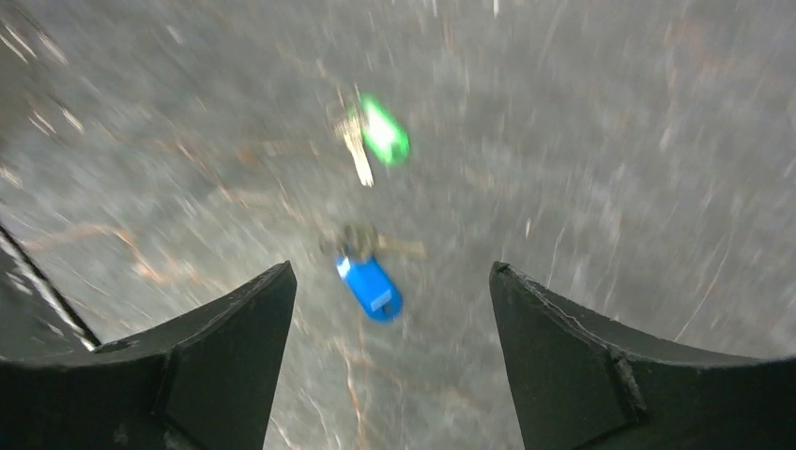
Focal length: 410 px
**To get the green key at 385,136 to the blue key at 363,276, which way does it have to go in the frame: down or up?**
Down

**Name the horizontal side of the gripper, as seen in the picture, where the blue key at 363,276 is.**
Left

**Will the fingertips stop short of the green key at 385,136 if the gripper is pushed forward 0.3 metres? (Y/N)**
N

